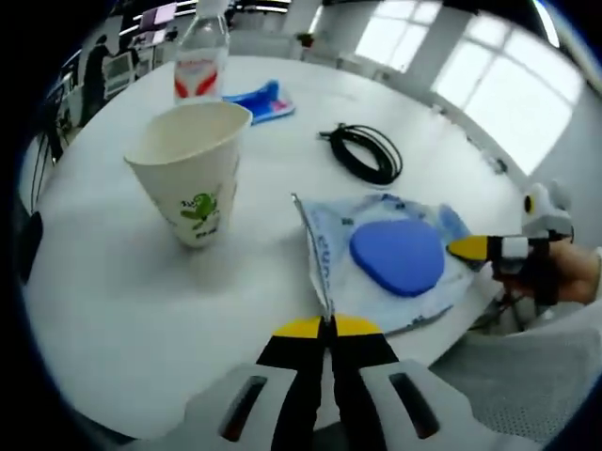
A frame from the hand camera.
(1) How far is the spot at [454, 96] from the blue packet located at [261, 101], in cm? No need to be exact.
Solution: 274 cm
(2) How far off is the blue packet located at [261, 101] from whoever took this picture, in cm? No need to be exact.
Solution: 25 cm
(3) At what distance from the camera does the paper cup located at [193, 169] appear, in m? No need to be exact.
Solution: 0.07 m
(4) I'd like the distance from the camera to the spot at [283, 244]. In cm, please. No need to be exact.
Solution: 15 cm
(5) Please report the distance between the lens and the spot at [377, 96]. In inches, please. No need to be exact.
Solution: 25 in
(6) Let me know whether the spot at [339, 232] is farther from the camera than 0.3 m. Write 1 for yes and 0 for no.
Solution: 0
